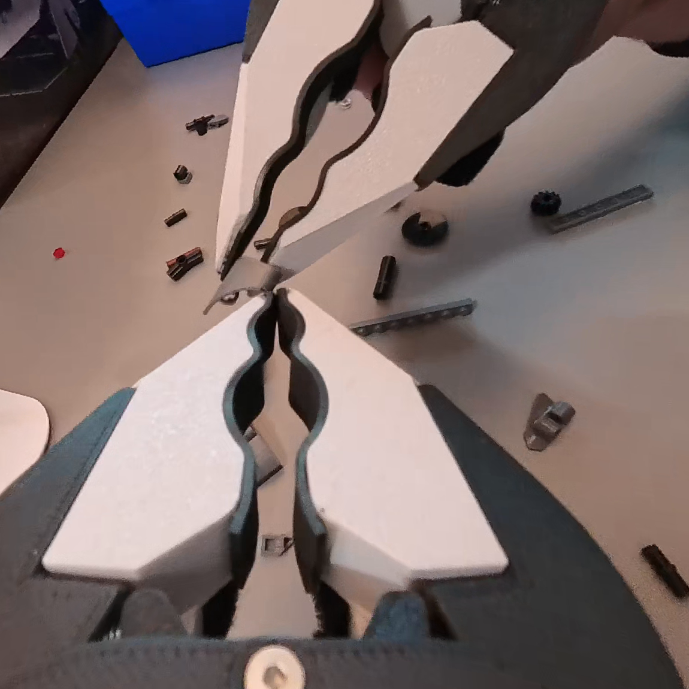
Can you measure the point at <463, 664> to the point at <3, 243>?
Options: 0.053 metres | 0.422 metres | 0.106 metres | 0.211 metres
0.422 metres

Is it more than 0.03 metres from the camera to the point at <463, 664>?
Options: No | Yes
Yes

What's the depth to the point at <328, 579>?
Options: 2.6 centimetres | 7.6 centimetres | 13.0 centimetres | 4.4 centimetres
7.6 centimetres

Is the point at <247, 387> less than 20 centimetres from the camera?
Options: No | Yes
Yes

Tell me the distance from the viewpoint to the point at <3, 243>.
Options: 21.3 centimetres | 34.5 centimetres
34.5 centimetres

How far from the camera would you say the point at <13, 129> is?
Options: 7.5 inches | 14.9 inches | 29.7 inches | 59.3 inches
14.9 inches

